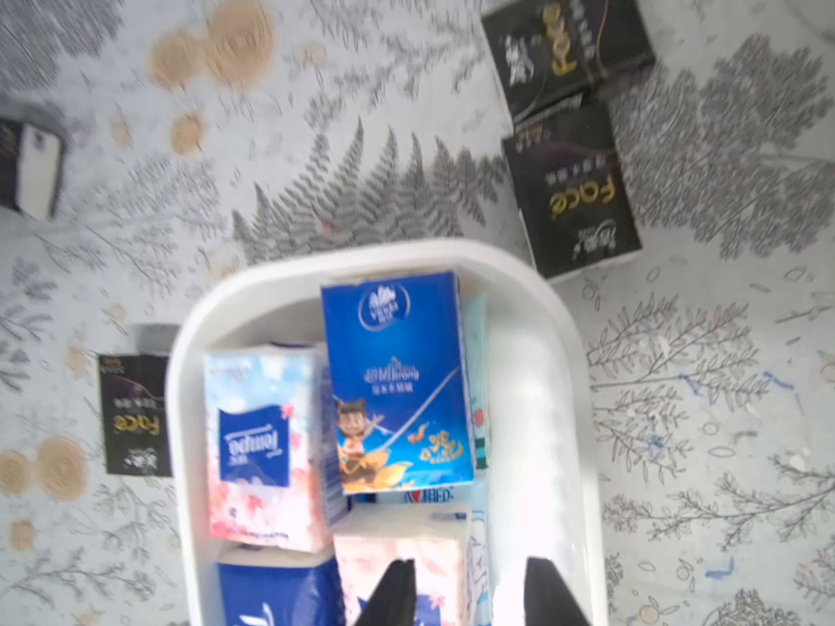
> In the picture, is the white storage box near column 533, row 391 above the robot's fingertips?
Yes
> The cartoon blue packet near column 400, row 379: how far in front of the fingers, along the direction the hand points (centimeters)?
6.2 cm
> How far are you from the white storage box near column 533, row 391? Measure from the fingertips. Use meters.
0.114 m
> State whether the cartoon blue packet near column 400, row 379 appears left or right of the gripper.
Left
